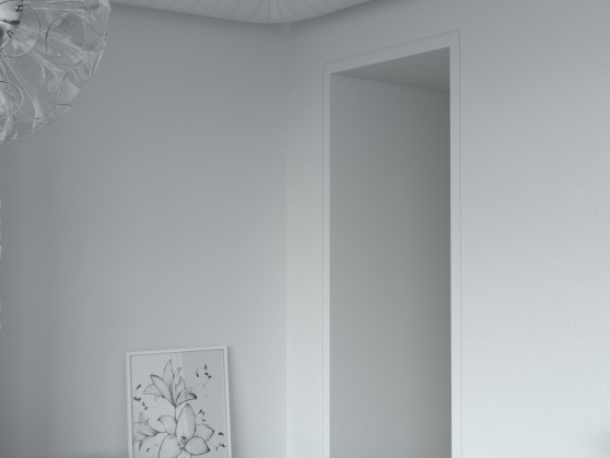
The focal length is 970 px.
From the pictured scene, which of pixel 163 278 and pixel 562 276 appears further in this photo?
pixel 163 278

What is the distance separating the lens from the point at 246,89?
568cm

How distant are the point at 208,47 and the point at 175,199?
906mm

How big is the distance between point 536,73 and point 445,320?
6.99 ft

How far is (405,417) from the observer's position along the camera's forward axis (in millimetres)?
5869

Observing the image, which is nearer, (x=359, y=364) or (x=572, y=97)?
(x=572, y=97)

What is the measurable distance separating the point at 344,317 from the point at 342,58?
1.47 metres

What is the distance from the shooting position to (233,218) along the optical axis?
221 inches

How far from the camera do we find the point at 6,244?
480 centimetres

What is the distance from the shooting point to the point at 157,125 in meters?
5.33

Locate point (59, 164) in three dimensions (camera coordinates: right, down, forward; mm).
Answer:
(-1280, -336, 4975)

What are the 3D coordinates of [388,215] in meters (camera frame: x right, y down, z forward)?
(0.49, -0.08, 5.81)

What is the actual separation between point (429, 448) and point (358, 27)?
2.56m

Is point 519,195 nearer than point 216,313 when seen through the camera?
Yes

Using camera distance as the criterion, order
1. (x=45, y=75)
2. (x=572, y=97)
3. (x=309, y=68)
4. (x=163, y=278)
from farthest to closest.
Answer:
1. (x=309, y=68)
2. (x=163, y=278)
3. (x=572, y=97)
4. (x=45, y=75)

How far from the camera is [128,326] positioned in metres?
5.21

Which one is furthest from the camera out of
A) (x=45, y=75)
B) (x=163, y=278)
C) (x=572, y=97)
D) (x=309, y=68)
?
(x=309, y=68)

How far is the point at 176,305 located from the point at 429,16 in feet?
6.78

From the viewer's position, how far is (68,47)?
174cm

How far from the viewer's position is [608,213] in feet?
13.3

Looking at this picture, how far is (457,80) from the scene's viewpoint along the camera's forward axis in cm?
475

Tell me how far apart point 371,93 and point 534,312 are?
1894 millimetres

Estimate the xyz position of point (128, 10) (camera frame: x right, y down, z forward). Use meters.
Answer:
(-0.96, -1.20, 5.22)
